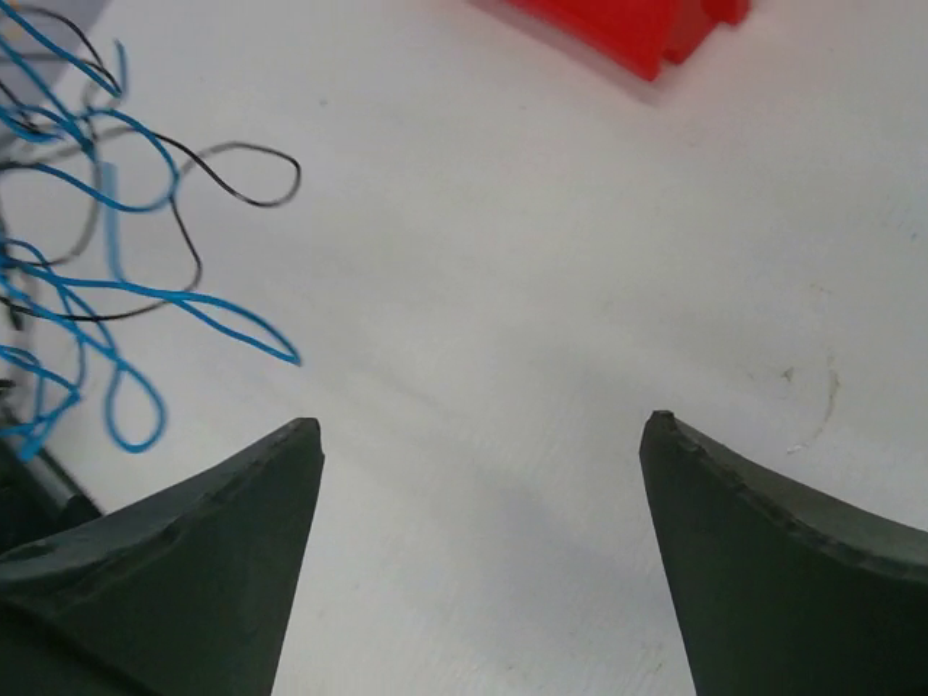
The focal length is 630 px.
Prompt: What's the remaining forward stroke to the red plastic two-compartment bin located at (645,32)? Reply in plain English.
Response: The approach-axis offset between the TCP and the red plastic two-compartment bin is 18.6 cm.

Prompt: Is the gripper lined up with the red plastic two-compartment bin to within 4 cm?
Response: No

